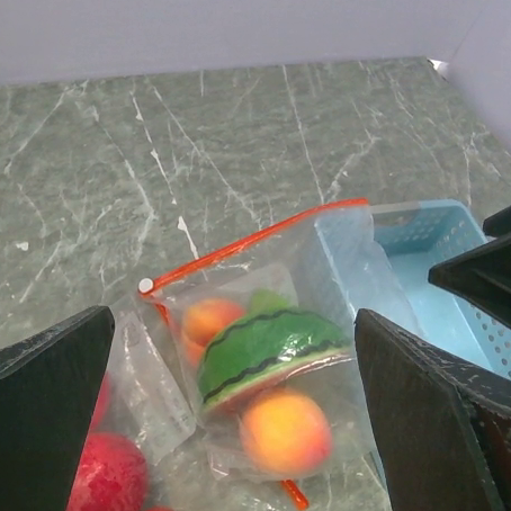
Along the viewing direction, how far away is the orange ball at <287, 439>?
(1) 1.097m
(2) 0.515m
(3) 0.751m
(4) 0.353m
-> 4
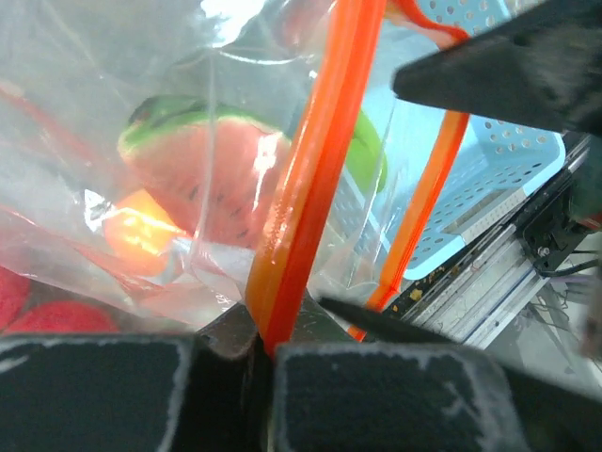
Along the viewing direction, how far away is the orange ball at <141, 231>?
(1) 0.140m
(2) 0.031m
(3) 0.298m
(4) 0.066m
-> 3
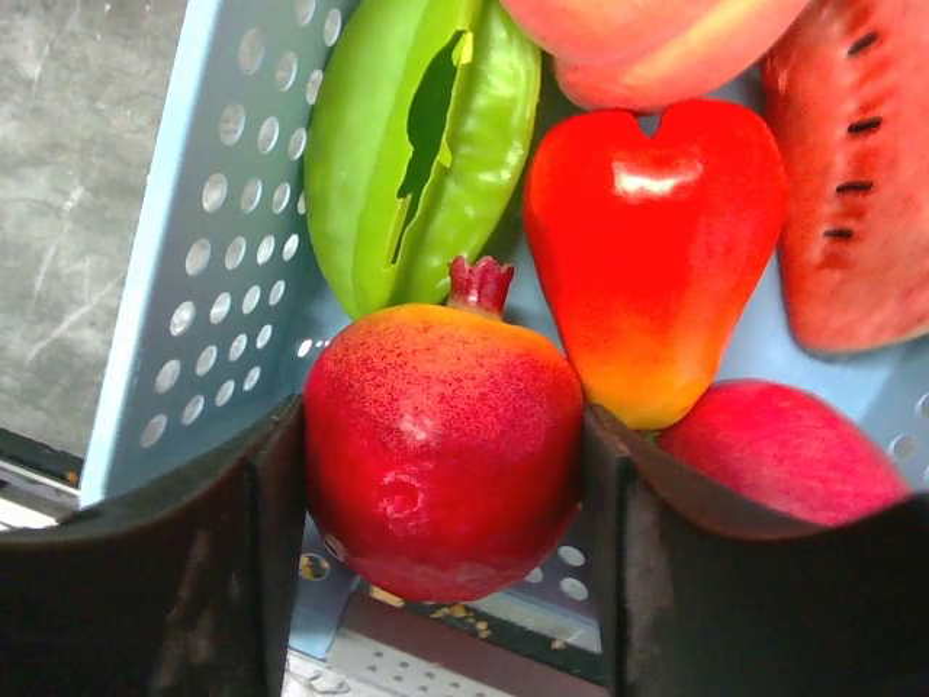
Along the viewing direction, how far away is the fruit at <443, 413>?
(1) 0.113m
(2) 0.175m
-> 1
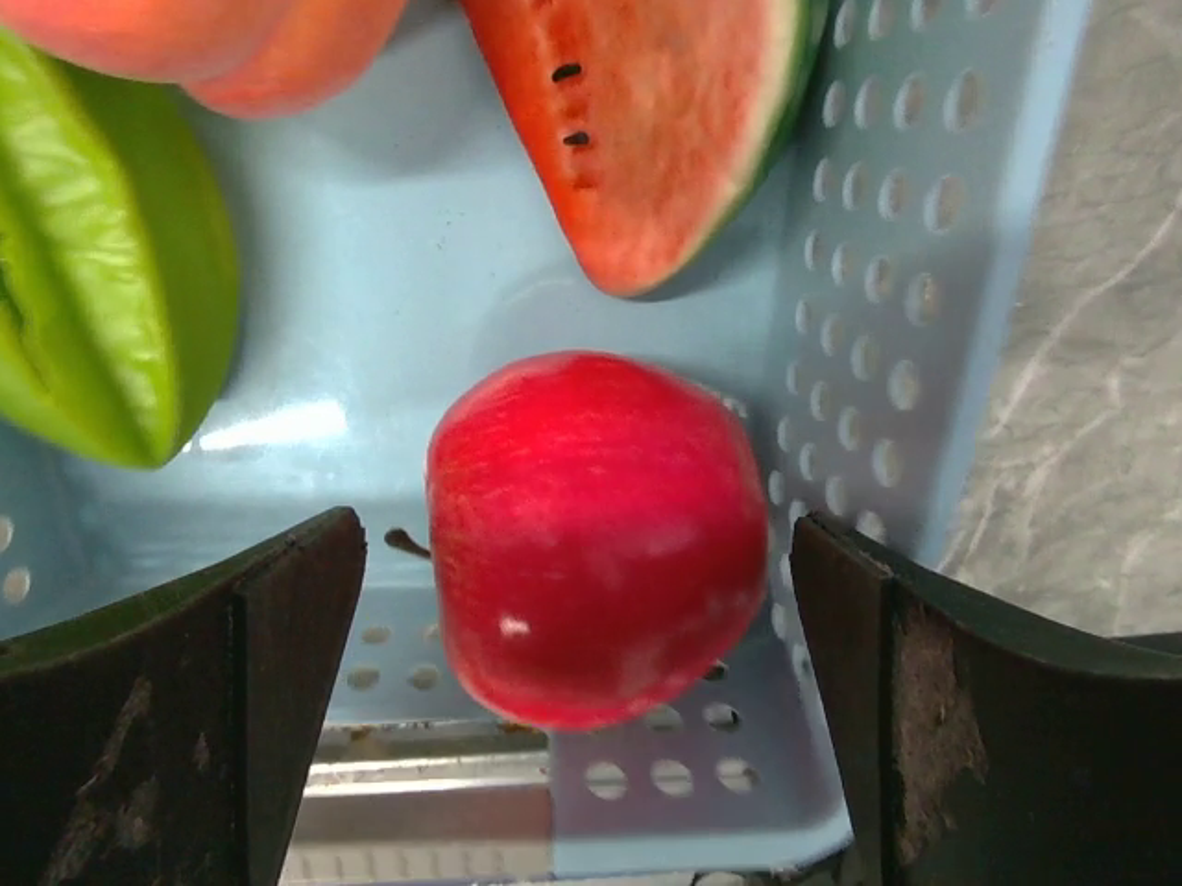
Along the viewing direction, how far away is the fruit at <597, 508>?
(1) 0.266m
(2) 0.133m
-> 2
